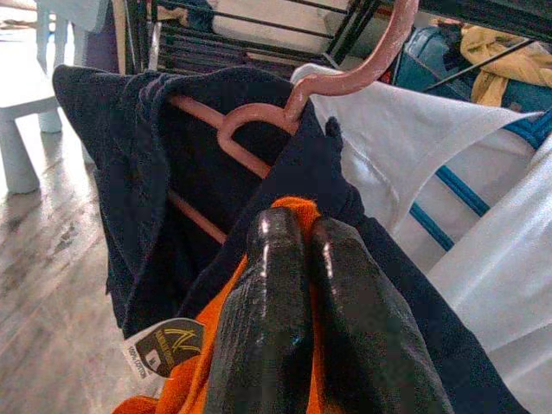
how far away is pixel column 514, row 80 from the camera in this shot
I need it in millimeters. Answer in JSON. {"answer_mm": 745}
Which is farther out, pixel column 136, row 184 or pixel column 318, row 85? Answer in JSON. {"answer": "pixel column 136, row 184"}
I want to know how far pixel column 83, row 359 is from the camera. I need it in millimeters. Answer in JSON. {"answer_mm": 736}
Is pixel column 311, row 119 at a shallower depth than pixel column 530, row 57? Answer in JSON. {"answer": true}
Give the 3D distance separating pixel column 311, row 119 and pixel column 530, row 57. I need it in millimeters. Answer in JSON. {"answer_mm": 816}
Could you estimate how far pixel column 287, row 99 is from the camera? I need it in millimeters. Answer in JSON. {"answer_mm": 182}
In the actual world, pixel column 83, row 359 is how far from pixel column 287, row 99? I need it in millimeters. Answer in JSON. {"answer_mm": 784}
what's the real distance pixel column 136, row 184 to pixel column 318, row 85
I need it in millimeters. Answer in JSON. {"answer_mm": 142}
